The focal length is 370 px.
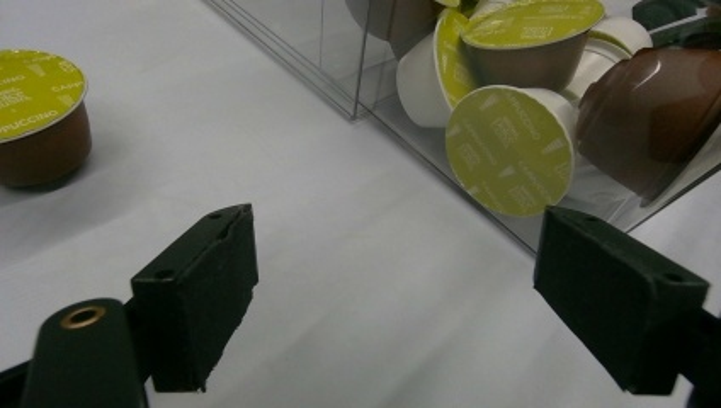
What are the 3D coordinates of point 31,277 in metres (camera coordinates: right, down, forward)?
(-0.115, 0.026, 0.128)

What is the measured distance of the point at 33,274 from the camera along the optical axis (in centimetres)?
12.9

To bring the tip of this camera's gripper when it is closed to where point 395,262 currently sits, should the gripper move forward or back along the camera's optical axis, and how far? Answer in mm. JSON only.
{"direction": "forward", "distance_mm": 37}

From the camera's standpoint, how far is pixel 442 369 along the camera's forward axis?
126 millimetres

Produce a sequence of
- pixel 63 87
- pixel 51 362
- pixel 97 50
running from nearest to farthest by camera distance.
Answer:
pixel 51 362 → pixel 63 87 → pixel 97 50

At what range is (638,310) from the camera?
63 mm

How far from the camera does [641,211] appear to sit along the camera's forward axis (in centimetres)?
11.7

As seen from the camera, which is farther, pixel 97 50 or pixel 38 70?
pixel 97 50

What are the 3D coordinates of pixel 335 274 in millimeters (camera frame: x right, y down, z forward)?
(-10, 27, 144)

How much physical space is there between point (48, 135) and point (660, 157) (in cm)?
19.8

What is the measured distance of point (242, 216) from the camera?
3.49 inches

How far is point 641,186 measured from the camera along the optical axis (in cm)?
11.5

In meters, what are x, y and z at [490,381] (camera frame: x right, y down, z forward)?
(0.045, 0.061, 0.126)

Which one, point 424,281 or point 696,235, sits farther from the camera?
point 696,235

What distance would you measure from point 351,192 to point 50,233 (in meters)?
0.119

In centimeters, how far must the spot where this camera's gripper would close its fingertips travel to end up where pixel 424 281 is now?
4.3

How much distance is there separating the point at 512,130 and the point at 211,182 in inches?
4.96

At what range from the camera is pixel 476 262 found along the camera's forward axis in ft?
0.508

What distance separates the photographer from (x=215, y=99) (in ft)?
0.644

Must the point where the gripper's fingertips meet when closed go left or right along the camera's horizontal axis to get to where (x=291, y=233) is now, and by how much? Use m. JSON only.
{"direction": "left", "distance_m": 0.038}

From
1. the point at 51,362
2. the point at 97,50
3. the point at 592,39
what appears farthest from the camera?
the point at 97,50

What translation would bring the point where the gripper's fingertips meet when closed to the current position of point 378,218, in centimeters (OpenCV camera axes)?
(-0.2, -0.1, 5.0)

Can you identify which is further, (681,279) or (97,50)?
(97,50)

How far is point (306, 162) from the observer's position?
178 millimetres

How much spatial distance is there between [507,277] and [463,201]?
4.1 cm

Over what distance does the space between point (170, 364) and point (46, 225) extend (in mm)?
116

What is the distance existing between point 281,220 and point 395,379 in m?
0.076
